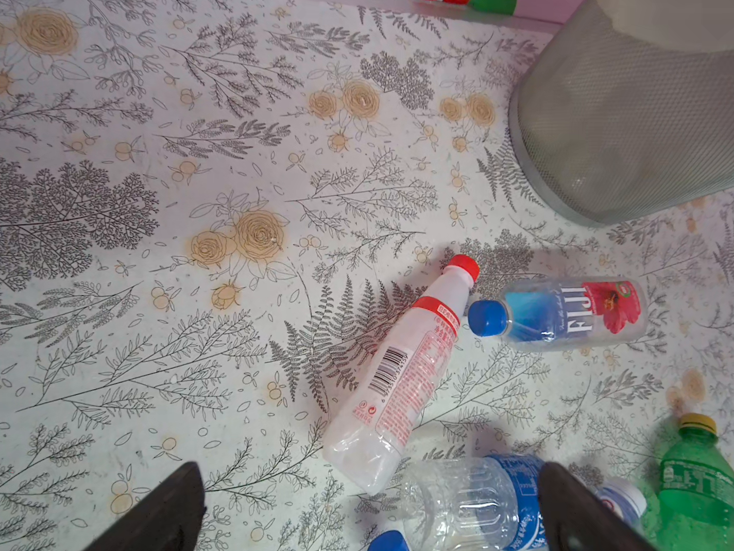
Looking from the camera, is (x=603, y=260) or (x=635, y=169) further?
(x=603, y=260)

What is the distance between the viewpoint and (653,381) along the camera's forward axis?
15.30 inches

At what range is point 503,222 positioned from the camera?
37.5 cm

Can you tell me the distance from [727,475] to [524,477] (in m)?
0.243

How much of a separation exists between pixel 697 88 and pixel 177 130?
1.300 ft

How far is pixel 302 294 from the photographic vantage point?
29.9 centimetres

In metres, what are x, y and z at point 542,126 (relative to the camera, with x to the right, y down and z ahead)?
(0.182, -0.145, 0.356)

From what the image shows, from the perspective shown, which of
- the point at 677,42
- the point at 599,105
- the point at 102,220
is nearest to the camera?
the point at 677,42

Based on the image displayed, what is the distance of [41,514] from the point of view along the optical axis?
0.225 meters

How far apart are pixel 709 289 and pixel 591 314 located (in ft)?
0.969

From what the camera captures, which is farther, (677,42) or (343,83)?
(343,83)

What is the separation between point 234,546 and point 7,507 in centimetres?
14.1

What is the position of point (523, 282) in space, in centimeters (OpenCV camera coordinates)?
(14.8, 0.7, 32.4)

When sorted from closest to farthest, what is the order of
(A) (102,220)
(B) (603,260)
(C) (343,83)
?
(A) (102,220) → (C) (343,83) → (B) (603,260)

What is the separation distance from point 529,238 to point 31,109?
1.496ft

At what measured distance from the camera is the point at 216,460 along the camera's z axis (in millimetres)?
257

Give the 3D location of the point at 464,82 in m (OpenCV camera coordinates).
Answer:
(0.113, -0.208, 0.399)

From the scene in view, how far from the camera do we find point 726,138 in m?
0.248

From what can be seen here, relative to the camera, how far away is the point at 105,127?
285mm

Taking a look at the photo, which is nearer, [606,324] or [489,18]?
[606,324]

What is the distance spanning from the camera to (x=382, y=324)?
31.4cm

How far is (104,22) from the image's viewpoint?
30.1cm

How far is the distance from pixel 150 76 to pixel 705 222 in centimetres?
68.4
